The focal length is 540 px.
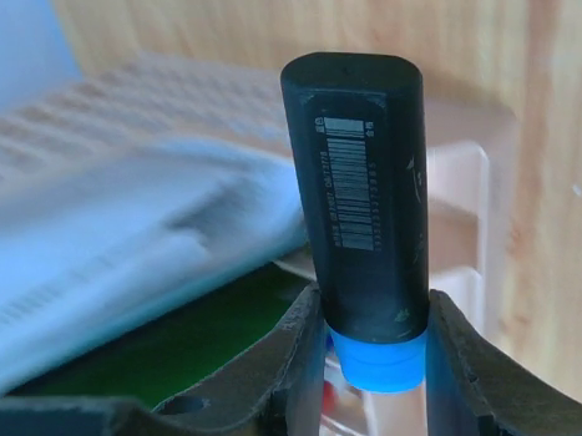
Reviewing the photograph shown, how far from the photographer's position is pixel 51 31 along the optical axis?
0.528 meters

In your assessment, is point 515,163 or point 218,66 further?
point 218,66

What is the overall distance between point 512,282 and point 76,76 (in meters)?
0.444

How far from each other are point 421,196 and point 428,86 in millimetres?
222

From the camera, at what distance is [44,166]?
0.326m

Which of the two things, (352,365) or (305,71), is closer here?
(305,71)

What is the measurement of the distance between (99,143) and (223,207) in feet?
0.288

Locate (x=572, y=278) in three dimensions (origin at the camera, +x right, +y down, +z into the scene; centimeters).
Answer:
(17.3, 3.7, 30.7)

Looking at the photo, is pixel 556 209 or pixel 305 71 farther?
pixel 556 209

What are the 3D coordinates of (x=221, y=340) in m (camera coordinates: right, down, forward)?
(-0.032, 0.058, 0.262)

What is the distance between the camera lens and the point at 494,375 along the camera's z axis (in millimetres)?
81

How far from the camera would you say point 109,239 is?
27.6 centimetres

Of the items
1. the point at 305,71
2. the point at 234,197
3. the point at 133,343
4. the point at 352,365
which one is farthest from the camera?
the point at 234,197

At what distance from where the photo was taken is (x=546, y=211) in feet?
0.969

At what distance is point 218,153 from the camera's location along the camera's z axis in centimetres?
32.1

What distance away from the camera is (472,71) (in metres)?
0.280

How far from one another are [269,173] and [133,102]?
120 mm

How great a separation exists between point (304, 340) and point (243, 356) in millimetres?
13

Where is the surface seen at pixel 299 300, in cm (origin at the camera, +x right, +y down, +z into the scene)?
(0.2, 2.0, 12.8)

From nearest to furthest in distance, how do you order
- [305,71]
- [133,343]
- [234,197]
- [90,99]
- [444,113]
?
[305,71]
[133,343]
[444,113]
[234,197]
[90,99]

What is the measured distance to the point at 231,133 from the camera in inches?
12.50

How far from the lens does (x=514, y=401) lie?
2.69 inches

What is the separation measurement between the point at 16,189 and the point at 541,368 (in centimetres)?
35.1
